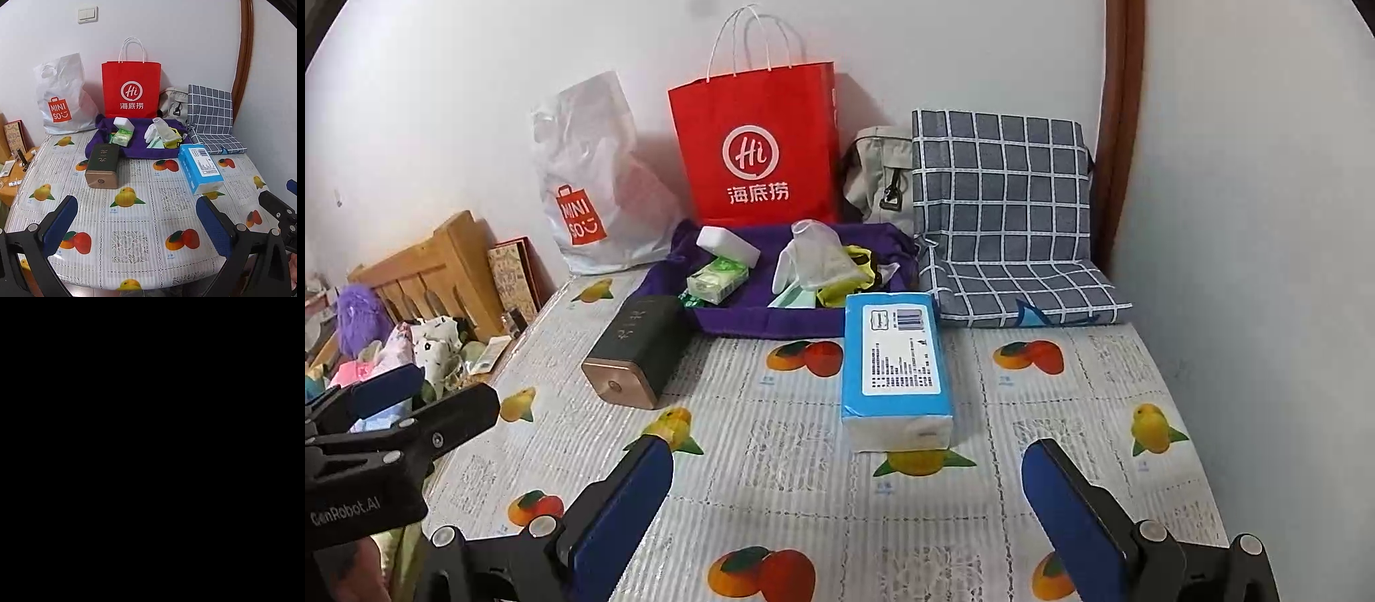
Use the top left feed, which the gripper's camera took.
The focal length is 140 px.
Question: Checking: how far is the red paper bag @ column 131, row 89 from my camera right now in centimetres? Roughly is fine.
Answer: 52 centimetres

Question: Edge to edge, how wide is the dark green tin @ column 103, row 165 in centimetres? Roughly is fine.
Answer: 8 centimetres

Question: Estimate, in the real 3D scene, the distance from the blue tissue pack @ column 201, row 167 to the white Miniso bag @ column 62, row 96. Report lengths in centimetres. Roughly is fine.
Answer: 50 centimetres

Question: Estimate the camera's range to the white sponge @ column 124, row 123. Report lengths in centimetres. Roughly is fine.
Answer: 49 centimetres

